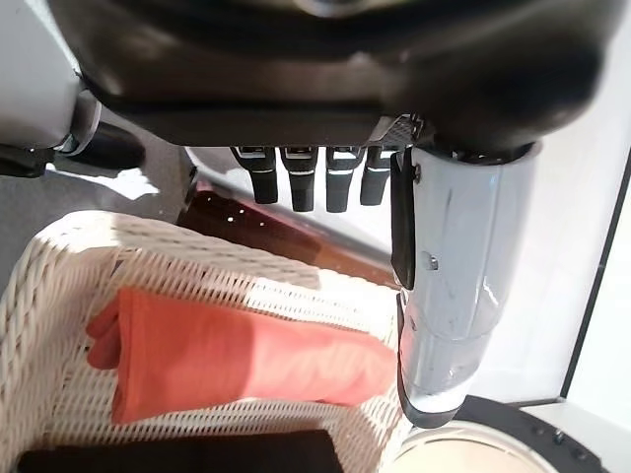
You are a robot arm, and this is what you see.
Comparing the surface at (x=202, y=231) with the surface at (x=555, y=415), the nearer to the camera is the surface at (x=202, y=231).
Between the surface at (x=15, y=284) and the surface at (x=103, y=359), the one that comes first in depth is the surface at (x=15, y=284).
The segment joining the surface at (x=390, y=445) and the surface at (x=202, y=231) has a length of 10.7 inches.
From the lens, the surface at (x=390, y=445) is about 12.2 inches away.
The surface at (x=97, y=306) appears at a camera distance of 8.2 inches.
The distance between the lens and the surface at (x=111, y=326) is 7.9 inches.
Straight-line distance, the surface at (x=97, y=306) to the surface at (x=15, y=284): 2.9 inches.
